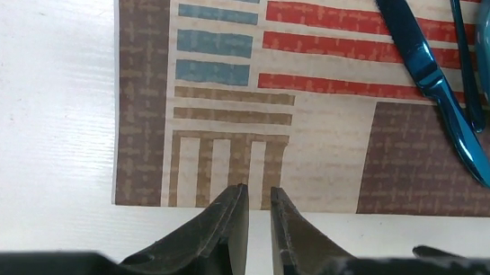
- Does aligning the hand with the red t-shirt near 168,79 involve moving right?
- No red t-shirt visible
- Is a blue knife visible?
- Yes
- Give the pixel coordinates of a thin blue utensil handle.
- 457,14
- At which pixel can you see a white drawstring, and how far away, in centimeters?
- White drawstring not found
